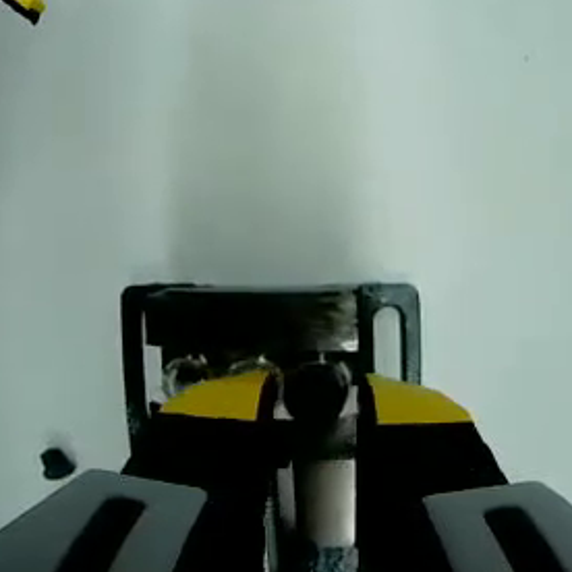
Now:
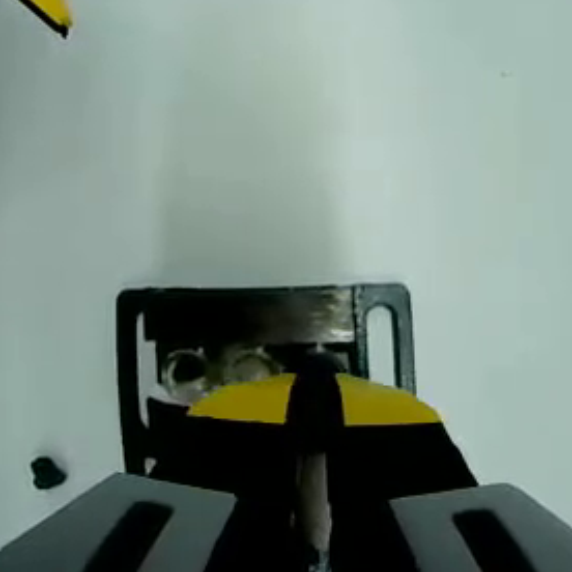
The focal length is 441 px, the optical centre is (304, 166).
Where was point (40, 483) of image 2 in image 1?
[50, 474]
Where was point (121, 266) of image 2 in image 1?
[125, 261]
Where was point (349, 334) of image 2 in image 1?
[352, 342]
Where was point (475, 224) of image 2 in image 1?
[491, 223]
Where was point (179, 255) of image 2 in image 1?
[184, 251]
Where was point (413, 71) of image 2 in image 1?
[431, 57]
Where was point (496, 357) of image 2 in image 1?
[506, 360]
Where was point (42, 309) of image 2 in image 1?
[48, 303]
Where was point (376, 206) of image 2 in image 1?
[388, 201]
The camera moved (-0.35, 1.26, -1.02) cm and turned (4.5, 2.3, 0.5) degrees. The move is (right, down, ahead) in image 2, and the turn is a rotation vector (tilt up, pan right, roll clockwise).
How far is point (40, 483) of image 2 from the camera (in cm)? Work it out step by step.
Match in image 1: (50, 474)
Lens distortion: too large to triangulate
Depth ≈ 15.0 cm
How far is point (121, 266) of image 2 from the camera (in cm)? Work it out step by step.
Match in image 1: (125, 261)
Lens distortion: too large to triangulate
Depth ≈ 20.0 cm
